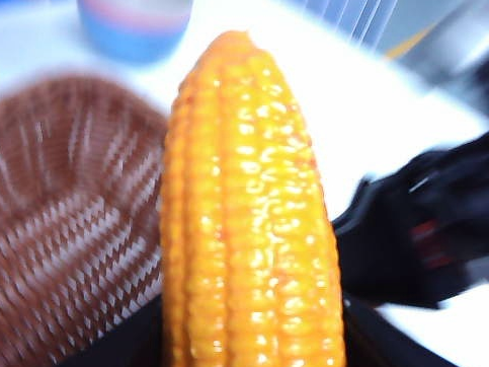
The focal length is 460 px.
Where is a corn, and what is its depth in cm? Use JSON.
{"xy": [253, 355], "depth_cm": 9.2}
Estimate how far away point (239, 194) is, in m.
0.099
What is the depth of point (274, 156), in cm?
10.3
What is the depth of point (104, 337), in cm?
10.0
